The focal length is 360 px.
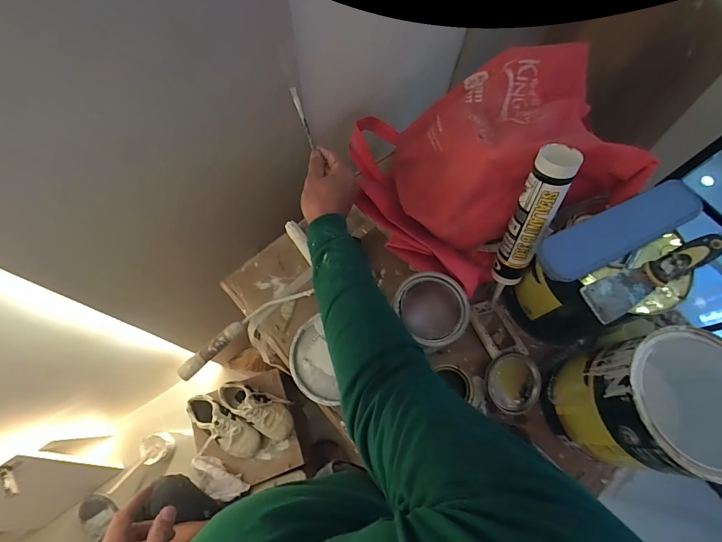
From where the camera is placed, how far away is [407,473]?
10.05 inches

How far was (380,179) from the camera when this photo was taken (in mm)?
620

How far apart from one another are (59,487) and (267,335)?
4.094 feet

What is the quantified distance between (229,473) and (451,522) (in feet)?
3.595

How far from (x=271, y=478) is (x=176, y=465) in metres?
0.440

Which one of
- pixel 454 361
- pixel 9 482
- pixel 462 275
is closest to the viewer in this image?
pixel 462 275

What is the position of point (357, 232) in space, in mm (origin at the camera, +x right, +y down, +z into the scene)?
(-7, -70, 672)

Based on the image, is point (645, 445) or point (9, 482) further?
point (9, 482)

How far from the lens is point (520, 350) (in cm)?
58.9

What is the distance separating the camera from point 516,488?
197mm

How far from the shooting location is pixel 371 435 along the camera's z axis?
0.329 metres

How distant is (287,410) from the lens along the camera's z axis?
1156 mm

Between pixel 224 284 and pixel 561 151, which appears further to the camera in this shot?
pixel 224 284

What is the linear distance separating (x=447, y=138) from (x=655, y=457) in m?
0.453

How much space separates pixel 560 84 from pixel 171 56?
1.903ft

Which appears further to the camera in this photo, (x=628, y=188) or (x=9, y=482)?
(x=9, y=482)

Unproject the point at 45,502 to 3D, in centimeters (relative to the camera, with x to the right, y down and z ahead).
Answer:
(-105.9, 77.8, 121.9)

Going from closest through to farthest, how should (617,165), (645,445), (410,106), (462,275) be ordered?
(645,445), (617,165), (462,275), (410,106)

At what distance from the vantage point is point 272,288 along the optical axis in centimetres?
63.5

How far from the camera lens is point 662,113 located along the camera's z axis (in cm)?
72.0

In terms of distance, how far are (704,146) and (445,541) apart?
955mm

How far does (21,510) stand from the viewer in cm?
117.3

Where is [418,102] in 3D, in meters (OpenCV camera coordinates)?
(0.124, -0.366, 0.788)
